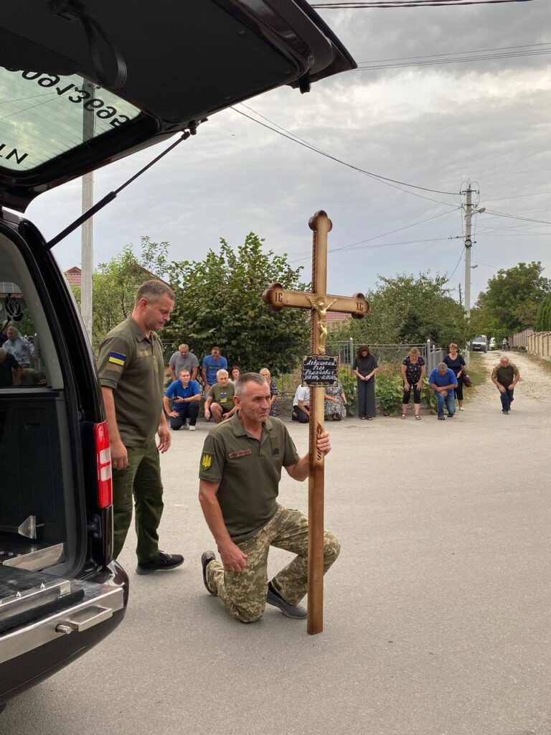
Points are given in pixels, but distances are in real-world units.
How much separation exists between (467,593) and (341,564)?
0.93 meters

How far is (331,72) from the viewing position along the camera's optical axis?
2281 millimetres

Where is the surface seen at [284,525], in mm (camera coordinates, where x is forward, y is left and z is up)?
(3830, -53, -943)

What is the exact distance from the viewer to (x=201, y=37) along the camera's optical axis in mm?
2059

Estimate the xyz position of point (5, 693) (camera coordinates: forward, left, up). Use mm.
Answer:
(1955, 822, -990)

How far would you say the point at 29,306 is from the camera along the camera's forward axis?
9.46 ft

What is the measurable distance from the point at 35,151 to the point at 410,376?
12.4 metres

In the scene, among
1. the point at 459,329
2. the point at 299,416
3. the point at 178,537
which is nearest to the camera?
the point at 178,537

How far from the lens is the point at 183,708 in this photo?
9.07 ft

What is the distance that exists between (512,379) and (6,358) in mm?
13849

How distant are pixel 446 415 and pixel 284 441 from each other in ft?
37.5

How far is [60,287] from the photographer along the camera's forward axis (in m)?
2.89

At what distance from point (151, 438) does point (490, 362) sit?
42.3 meters

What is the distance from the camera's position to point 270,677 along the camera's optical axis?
3041 millimetres

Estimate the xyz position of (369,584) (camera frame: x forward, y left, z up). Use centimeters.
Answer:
(422, -62, -143)

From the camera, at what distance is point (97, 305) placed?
23641 millimetres

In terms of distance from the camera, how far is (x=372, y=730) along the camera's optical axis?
2617 mm

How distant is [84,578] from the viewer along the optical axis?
2.65m

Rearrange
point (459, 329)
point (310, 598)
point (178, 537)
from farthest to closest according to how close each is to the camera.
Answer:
point (459, 329), point (178, 537), point (310, 598)

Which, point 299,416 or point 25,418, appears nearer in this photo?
point 25,418

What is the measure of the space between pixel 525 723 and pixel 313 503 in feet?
4.60

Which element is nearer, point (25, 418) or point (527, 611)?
point (25, 418)

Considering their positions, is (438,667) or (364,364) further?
(364,364)
